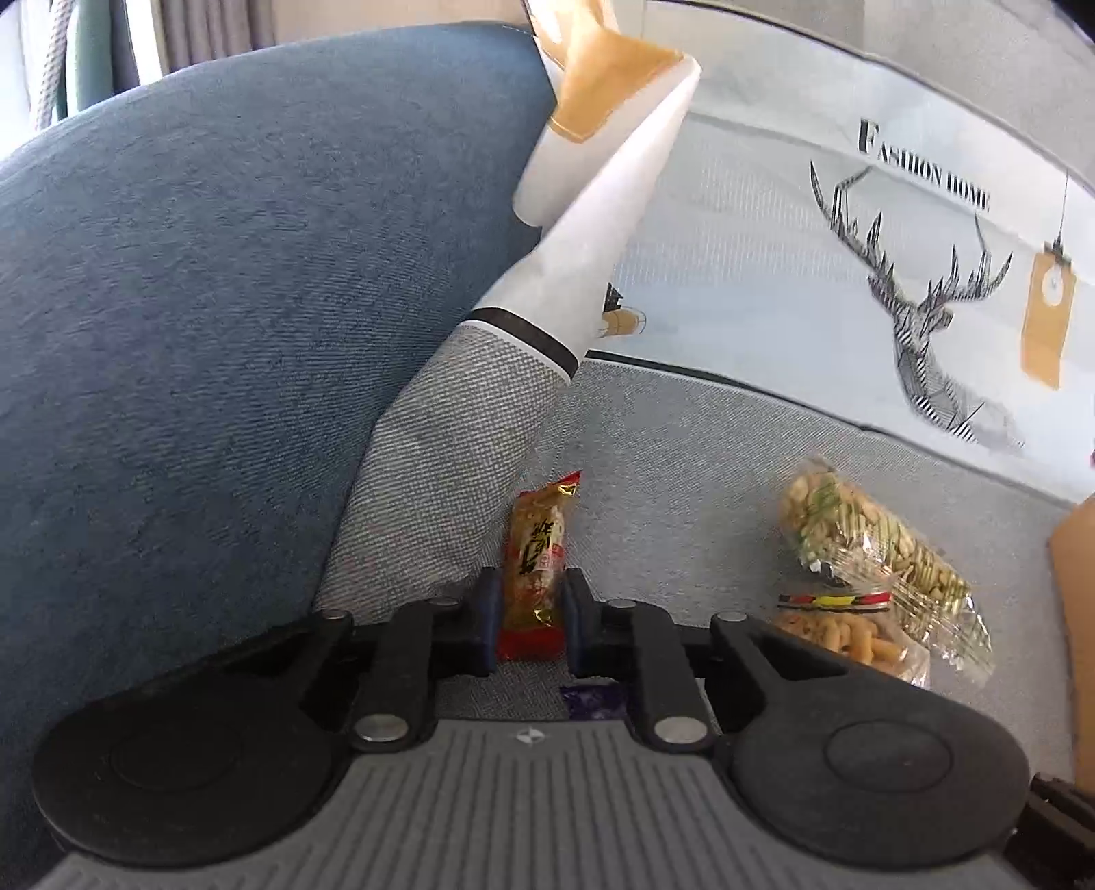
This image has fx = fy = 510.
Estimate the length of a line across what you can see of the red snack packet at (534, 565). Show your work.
Physical size ≈ 1.9 cm
Endpoints: (504, 562), (563, 568)
Apparent size = √((563 - 504)² + (568 - 562)²) = 59 px
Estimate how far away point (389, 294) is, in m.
0.120
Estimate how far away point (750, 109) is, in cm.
26.8
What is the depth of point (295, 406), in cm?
9.7
